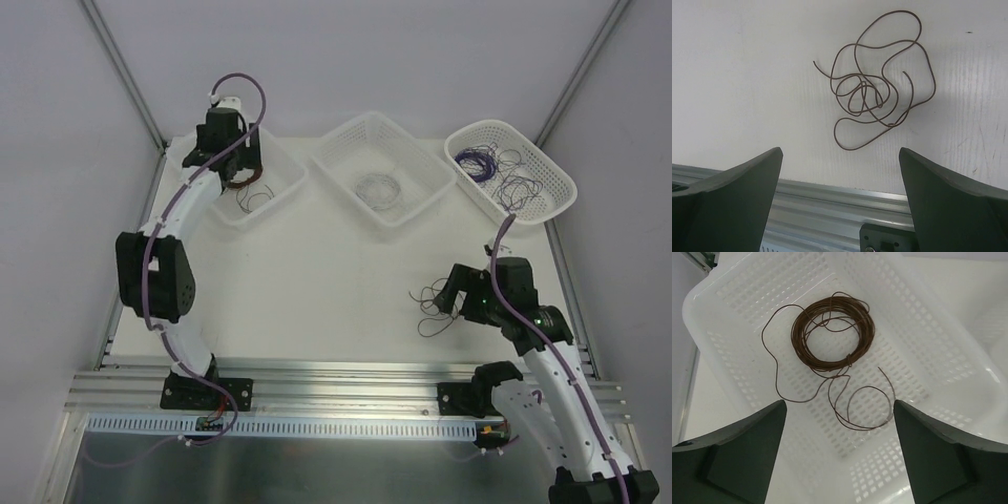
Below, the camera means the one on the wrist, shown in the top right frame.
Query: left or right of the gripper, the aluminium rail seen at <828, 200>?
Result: Left.
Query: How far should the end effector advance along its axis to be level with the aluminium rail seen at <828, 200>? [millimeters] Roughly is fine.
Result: 25 millimeters.
